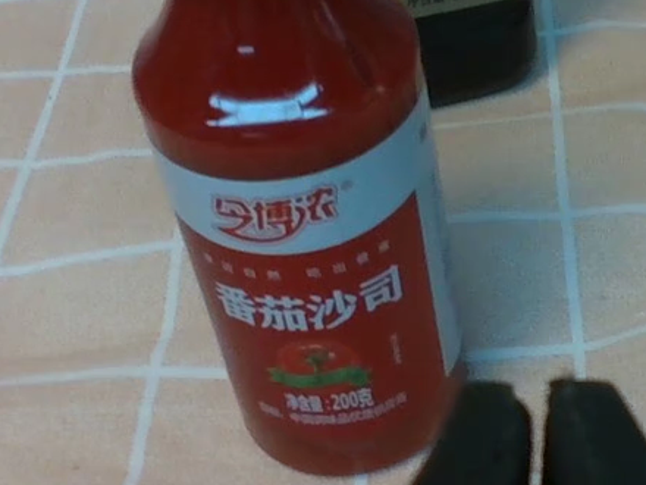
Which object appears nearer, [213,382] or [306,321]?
[306,321]

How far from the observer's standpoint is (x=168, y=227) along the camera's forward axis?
1.138 ft

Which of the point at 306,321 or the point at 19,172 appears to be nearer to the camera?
the point at 306,321

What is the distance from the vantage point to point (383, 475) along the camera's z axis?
11.20 inches

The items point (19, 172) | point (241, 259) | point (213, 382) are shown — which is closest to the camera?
point (241, 259)

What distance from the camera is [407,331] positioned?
260 mm

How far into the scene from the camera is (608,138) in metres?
0.342

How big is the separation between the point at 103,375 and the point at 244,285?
8.1cm

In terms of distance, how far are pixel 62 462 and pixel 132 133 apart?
10.9 centimetres

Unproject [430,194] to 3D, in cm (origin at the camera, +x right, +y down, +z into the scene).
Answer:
(2.0, -0.9, 25.0)

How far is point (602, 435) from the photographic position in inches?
3.99

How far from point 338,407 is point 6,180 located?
145mm

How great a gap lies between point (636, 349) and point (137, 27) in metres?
0.196

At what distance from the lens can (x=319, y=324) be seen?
0.250m

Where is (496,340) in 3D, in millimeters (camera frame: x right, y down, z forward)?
(40, 22, 302)

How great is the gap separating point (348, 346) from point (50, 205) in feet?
0.441

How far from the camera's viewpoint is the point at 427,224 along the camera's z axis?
251 mm

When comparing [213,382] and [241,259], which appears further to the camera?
[213,382]

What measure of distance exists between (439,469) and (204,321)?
22.7 centimetres

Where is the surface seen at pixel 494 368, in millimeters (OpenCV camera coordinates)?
(38, 28, 297)

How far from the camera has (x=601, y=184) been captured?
0.330m

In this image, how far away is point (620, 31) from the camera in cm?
37.2

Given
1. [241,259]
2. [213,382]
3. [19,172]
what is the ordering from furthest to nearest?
[19,172], [213,382], [241,259]
